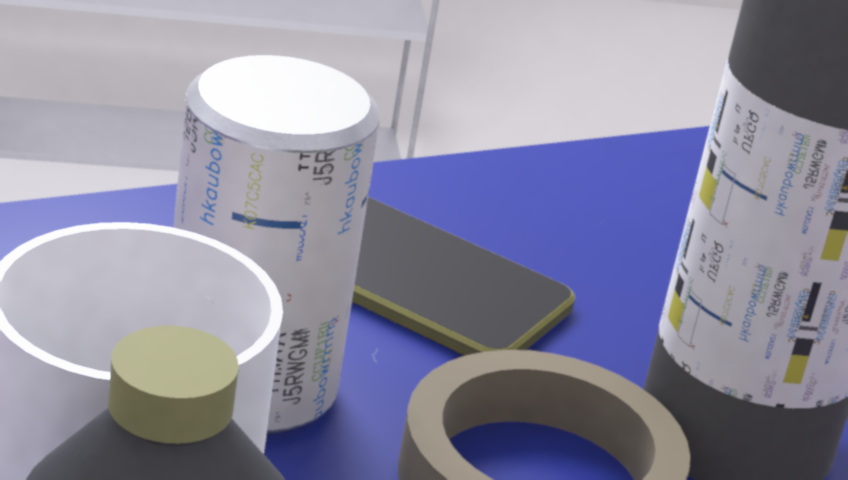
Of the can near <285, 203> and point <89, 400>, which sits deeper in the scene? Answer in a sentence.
The can near <285, 203> is more distant.
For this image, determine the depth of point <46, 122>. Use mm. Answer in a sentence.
It's 2508 mm away.
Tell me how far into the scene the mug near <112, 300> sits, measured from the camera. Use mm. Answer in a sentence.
It's 561 mm away.
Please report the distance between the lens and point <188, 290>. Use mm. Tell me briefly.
Maybe 559 mm.
